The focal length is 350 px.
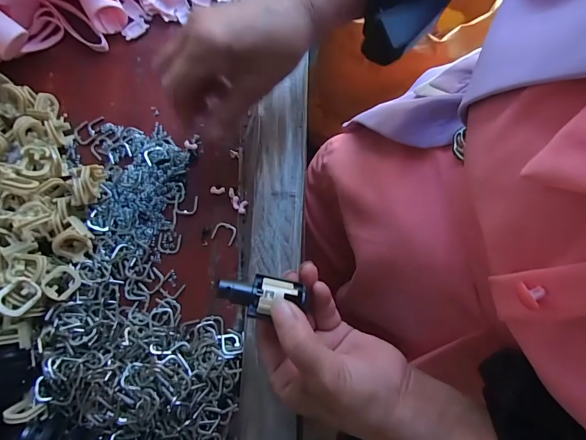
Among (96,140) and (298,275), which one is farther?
(96,140)

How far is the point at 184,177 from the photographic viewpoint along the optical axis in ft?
1.007

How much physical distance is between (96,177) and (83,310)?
0.110 m

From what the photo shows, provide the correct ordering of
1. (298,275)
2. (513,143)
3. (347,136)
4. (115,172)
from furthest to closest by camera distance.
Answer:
(347,136), (115,172), (298,275), (513,143)

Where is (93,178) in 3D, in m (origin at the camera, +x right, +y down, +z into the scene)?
(-0.168, -0.035, 0.296)

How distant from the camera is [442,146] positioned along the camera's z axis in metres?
0.288

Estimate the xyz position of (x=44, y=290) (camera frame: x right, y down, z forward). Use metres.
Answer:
(-0.179, 0.050, 0.252)

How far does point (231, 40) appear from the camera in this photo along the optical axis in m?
0.211

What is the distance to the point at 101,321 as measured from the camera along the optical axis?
26.5cm

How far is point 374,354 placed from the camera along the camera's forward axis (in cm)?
22.2

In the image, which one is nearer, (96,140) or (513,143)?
(513,143)

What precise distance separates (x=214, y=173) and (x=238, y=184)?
0.91 inches

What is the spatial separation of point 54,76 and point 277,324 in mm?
315

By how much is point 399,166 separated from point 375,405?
7.78 inches

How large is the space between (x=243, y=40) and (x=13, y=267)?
229mm

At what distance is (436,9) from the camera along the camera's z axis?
26.4cm

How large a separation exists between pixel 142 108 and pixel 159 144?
0.140ft

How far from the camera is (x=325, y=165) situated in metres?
0.401

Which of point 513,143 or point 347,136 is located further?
point 347,136

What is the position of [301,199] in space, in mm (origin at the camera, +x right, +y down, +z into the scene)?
(7, -17, 286)

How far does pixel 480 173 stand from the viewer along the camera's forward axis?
18.2 centimetres

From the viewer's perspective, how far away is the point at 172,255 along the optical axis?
11.51 inches

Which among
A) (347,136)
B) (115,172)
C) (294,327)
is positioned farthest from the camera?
(347,136)
